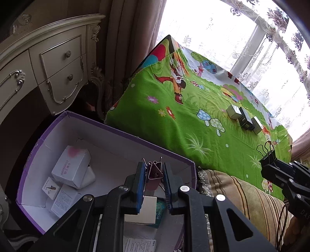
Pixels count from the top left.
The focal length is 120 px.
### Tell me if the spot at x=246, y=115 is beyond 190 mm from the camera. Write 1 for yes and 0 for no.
1

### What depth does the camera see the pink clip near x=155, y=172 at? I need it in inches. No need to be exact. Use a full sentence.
Along the camera's viewing axis, the pink clip near x=155, y=172 is 5 in out.

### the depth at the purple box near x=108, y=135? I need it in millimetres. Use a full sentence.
The camera sees the purple box near x=108, y=135 at a depth of 231 mm.

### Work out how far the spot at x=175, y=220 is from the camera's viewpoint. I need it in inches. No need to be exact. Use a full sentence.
In camera coordinates, the spot at x=175, y=220 has a depth of 7 in.

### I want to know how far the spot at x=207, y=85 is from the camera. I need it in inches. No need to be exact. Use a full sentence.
The z-distance from the camera to the spot at x=207, y=85 is 18 in.

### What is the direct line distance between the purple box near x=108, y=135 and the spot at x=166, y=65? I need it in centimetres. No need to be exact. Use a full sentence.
The distance of the purple box near x=108, y=135 from the spot at x=166, y=65 is about 28 cm.

